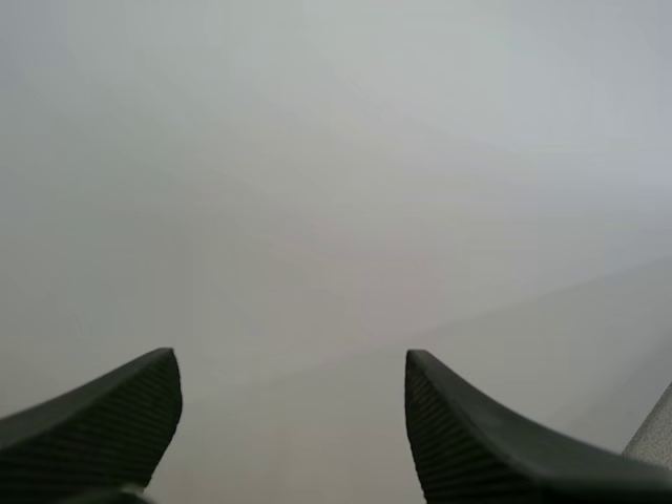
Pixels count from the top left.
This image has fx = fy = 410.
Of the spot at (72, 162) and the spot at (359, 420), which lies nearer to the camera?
spot at (72, 162)
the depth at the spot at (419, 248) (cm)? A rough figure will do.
35
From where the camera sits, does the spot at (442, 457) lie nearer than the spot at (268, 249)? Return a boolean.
true
